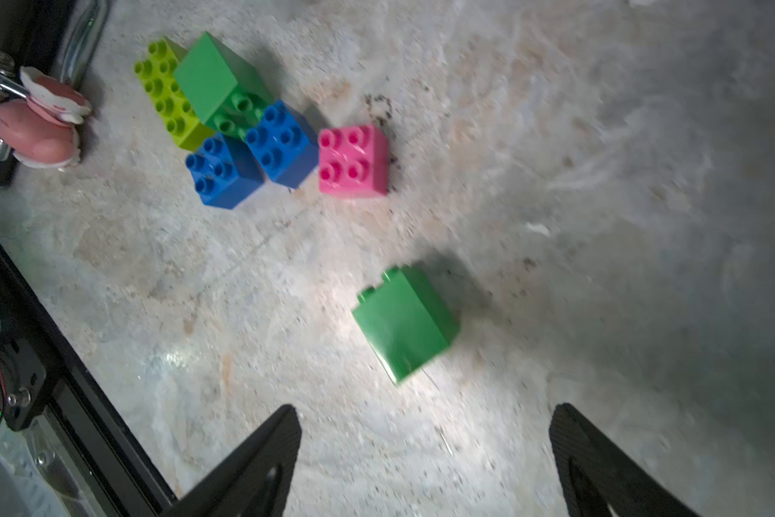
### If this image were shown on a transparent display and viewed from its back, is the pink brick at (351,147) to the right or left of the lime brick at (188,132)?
left

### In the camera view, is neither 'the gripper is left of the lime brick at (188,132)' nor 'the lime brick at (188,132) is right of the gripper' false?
no

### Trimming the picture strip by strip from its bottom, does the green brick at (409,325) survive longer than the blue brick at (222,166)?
no

